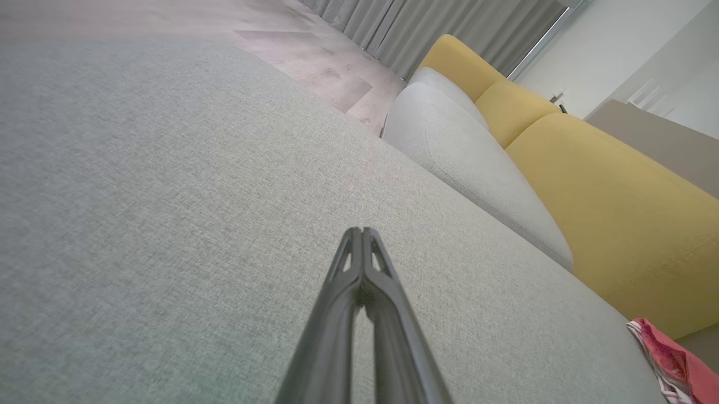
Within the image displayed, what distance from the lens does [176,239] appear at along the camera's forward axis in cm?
14.3

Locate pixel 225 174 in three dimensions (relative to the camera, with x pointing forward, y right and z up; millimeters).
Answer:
(188, -92, 27)

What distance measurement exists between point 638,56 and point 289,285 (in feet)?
7.47

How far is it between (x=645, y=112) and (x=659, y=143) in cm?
27.6

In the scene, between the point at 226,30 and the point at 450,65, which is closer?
the point at 226,30

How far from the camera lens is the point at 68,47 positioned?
0.665 ft

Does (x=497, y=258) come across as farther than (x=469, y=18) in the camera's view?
No

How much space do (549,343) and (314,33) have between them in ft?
9.32

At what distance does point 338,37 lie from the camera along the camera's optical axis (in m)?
2.89

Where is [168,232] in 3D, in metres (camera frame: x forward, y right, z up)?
(0.143, -0.101, -0.010)

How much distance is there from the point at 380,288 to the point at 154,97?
0.780 feet

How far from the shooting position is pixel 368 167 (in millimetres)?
306

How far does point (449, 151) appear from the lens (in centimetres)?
69.2

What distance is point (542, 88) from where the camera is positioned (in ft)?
7.32

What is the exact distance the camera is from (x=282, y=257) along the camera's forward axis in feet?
0.55

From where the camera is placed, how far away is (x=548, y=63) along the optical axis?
2401 millimetres

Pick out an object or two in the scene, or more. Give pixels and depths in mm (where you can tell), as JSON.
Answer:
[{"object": "yellow backrest", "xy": [618, 213], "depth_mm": 764}, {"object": "garment", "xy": [674, 361]}]

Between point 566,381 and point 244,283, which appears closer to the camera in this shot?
point 244,283
